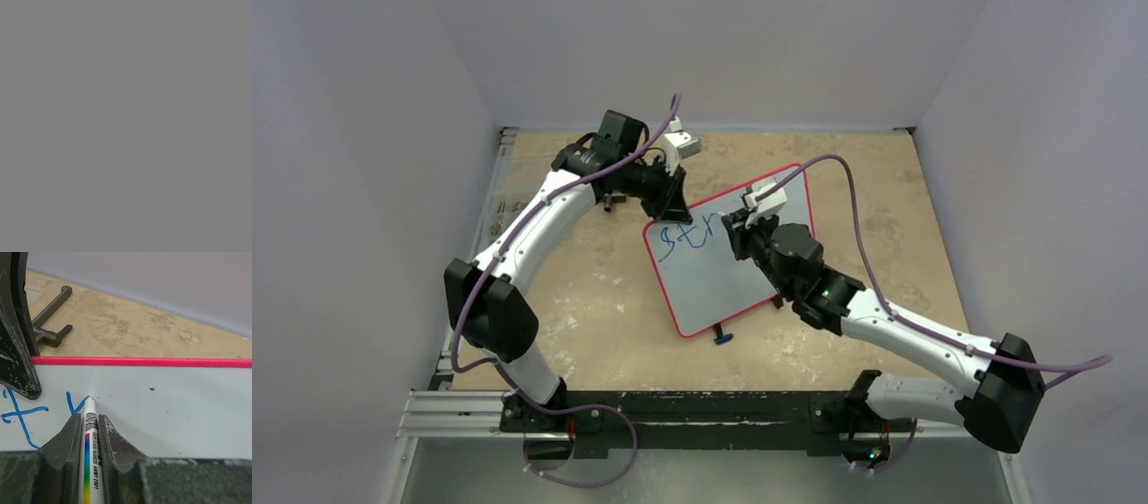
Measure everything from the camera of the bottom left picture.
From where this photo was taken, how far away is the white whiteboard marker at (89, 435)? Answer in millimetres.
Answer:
113 mm
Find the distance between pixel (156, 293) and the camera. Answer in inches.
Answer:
24.0 in
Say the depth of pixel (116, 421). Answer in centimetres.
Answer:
18.9 cm
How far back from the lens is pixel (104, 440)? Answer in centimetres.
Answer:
9.7 cm
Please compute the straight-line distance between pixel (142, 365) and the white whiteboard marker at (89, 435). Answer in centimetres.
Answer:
7.9 cm
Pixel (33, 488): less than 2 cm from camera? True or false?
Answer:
false
